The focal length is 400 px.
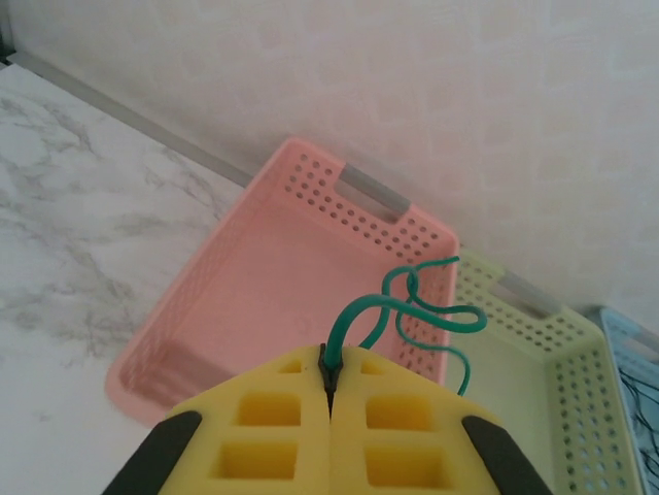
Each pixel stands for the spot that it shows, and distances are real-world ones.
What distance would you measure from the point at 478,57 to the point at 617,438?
37.4 cm

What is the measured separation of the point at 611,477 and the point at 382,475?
17.07 inches

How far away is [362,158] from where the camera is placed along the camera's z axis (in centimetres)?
42.6

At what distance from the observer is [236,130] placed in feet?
1.47

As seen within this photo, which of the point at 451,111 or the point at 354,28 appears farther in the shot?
the point at 451,111

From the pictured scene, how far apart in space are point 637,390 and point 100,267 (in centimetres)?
64.4

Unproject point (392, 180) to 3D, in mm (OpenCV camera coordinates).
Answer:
(71, -71, 436)

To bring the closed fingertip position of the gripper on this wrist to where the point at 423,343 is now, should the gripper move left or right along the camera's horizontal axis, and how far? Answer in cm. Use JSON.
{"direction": "right", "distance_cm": 8.4}

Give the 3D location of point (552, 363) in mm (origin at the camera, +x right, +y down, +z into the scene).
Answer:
(274, 142, 484)

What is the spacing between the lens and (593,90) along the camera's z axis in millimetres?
316

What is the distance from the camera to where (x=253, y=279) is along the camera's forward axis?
1.276 feet

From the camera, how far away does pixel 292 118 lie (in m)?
0.41

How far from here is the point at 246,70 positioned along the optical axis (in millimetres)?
392

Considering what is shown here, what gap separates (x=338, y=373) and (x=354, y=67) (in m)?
0.34

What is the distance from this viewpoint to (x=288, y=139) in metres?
0.40

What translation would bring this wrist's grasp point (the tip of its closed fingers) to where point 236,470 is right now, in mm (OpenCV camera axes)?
(-15, 5, -33)

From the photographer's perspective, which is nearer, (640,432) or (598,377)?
(598,377)

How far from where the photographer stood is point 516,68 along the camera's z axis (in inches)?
12.62

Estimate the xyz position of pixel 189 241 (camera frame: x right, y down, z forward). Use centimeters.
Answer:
(-13.3, -0.5, 38.8)

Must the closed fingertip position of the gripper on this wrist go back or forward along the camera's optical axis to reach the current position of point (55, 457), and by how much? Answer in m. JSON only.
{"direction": "forward", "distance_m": 0.163}

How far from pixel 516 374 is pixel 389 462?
47.4 cm

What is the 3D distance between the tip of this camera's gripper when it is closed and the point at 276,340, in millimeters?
278

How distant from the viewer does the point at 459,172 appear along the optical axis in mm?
405

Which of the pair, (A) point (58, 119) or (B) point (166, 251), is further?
(A) point (58, 119)

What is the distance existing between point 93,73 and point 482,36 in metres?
0.41

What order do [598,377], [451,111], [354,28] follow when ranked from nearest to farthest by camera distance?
[354,28], [451,111], [598,377]

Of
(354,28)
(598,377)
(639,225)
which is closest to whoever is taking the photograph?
(354,28)
